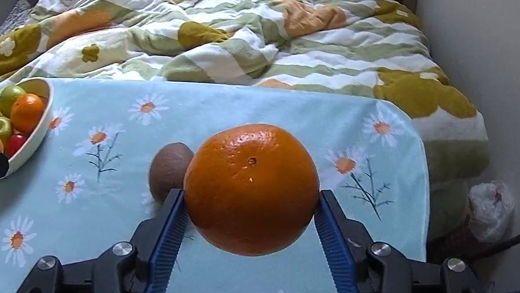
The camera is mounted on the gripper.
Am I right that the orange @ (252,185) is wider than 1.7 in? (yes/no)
yes
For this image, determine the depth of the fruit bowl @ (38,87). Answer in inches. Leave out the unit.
13.6
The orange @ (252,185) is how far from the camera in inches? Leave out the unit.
3.7
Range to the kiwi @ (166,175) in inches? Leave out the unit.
8.9
